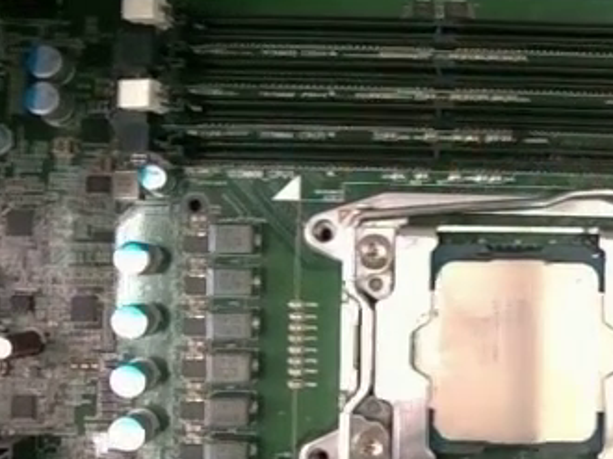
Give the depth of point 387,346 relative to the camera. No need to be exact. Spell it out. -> eighteen centimetres
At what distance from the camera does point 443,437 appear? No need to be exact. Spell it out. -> seventeen centimetres
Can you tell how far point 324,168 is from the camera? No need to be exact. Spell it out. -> nineteen centimetres
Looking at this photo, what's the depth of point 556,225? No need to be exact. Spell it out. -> seventeen centimetres
